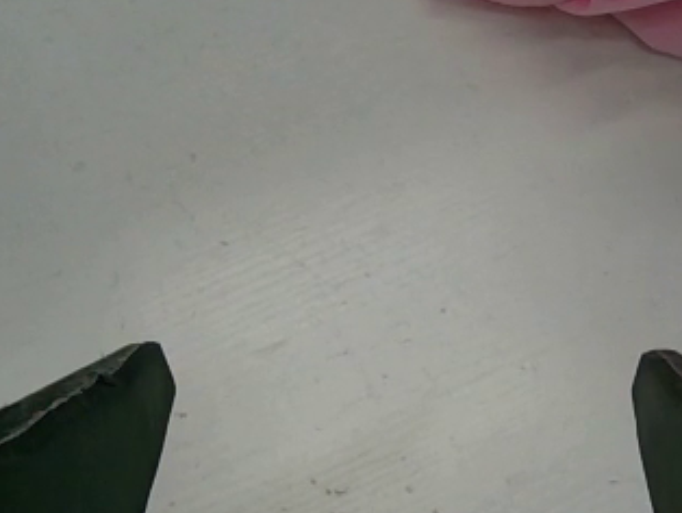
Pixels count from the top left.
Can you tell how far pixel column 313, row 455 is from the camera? About 11.1 inches.
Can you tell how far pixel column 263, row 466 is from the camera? About 11.0 inches.
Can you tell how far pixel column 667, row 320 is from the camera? About 12.0 inches.
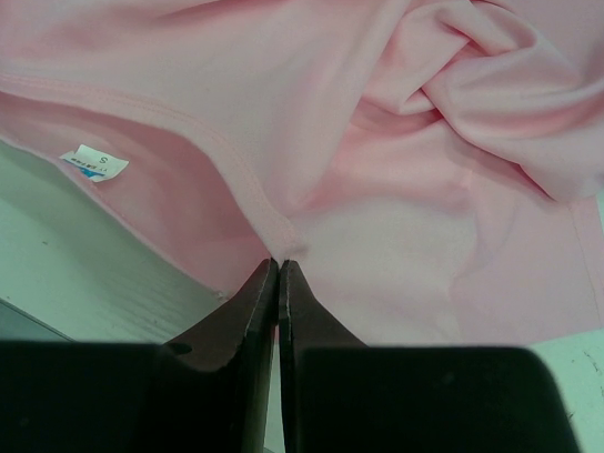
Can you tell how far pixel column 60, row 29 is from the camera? About 8.8 inches.
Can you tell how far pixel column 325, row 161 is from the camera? About 9.5 inches.
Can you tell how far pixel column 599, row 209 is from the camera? About 11.0 inches.
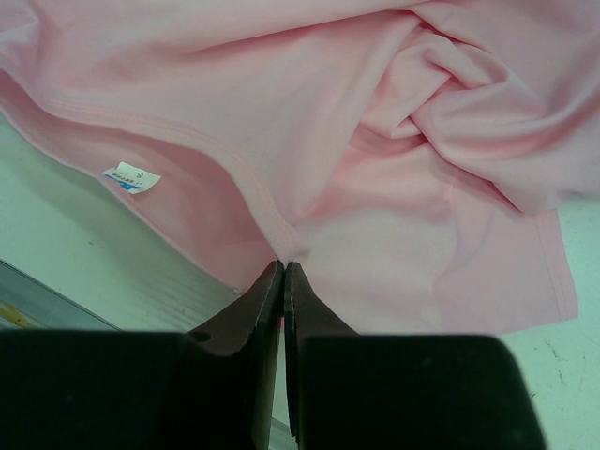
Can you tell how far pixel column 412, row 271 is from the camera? About 9.8 inches.
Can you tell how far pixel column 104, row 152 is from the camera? About 9.0 inches.
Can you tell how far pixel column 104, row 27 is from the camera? About 9.0 inches.
